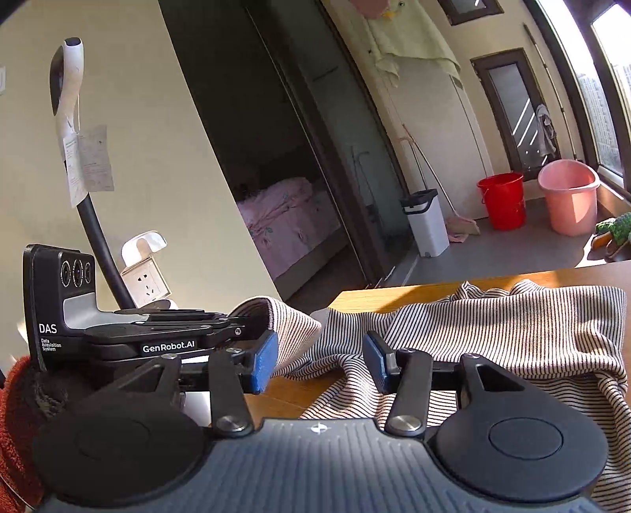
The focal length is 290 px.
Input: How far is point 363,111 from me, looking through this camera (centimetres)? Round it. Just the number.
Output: 202
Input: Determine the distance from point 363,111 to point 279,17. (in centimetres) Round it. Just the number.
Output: 100
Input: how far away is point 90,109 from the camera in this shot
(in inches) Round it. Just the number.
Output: 19
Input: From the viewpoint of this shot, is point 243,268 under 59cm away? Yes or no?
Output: No.
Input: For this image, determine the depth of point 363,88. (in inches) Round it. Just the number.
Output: 78
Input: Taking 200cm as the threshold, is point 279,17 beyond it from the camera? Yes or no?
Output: No.
